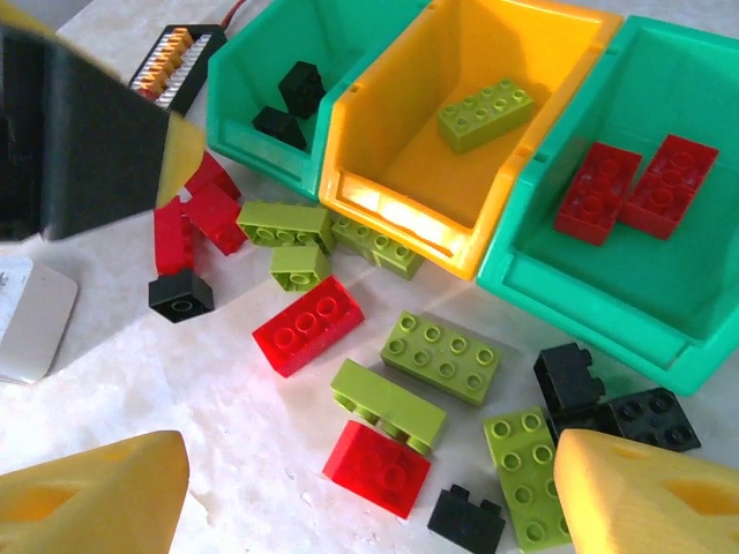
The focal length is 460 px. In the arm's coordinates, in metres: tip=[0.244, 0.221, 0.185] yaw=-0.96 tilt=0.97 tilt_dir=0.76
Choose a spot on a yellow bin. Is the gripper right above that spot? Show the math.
Yellow bin: pixel (394, 178)
Going straight down, the gripper lands at: (435, 501)
Error right in the image ≈ -0.016 m
Error up in the image ≈ 0.220 m
Image right, in the arm's axes = (cos(yaw), sin(yaw)) = (cos(-0.96), sin(-0.96)) = (0.574, -0.819)
Image up, in the arm's axes = (-sin(yaw), cos(yaw)) = (0.819, 0.574)
Move = error right × image right + error up × image up = -0.016 × (0.574, -0.819) + 0.220 × (0.819, 0.574) = (0.171, 0.139) m
Goal = tip + move = (0.244, 0.221) + (0.171, 0.139) = (0.415, 0.360) m
Distance to move = √(0.171² + 0.139²) = 0.220 m
Lined up (within 0.02 m)? 0.220 ≥ 0.02, so no
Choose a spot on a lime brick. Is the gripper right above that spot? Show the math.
Lime brick: pixel (411, 420)
Going straight down, the gripper lands at: (435, 501)
Error right in the image ≈ -0.009 m
Error up in the image ≈ 0.037 m
Image right, in the arm's axes = (cos(yaw), sin(yaw)) = (cos(-0.96), sin(-0.96)) = (0.574, -0.819)
Image up, in the arm's axes = (-sin(yaw), cos(yaw)) = (0.819, 0.574)
Move = error right × image right + error up × image up = -0.009 × (0.574, -0.819) + 0.037 × (0.819, 0.574) = (0.025, 0.029) m
Goal = tip + move = (0.244, 0.221) + (0.025, 0.029) = (0.269, 0.250) m
Distance to move = √(0.025² + 0.029²) = 0.038 m
Lined up (within 0.02 m)? 0.038 ≥ 0.02, so no
